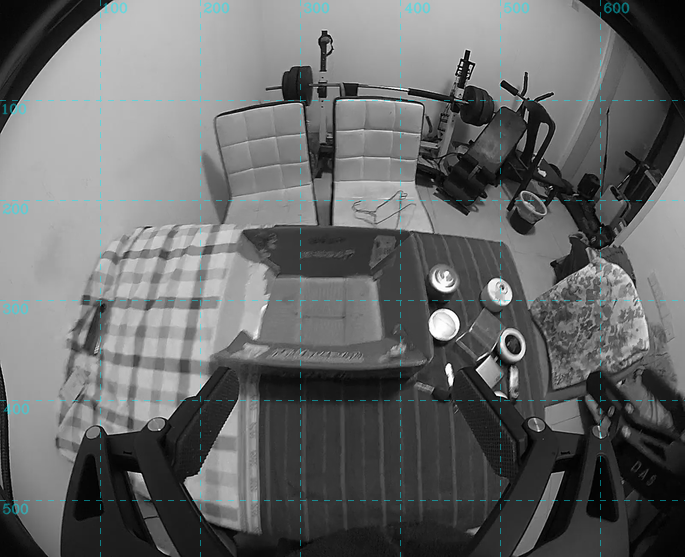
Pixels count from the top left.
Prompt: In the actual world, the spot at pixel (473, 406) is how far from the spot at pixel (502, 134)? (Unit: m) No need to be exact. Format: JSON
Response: {"estimate_m": 2.06}

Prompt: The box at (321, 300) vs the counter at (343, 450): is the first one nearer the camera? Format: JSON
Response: {"estimate": false}

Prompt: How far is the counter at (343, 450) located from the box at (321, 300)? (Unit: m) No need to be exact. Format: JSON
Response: {"estimate_m": 0.29}

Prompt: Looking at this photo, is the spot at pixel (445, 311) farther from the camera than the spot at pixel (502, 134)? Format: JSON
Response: {"estimate": false}

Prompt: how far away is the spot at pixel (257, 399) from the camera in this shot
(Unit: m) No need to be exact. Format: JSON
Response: {"estimate_m": 0.42}

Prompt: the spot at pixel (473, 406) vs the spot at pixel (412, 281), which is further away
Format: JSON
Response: {"estimate": "spot at pixel (412, 281)"}

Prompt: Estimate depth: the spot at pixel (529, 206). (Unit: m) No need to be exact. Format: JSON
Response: {"estimate_m": 1.46}

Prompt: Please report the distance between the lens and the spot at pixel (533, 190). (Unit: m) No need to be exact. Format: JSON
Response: {"estimate_m": 1.95}

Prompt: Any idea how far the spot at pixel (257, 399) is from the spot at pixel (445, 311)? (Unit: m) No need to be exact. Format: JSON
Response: {"estimate_m": 0.40}

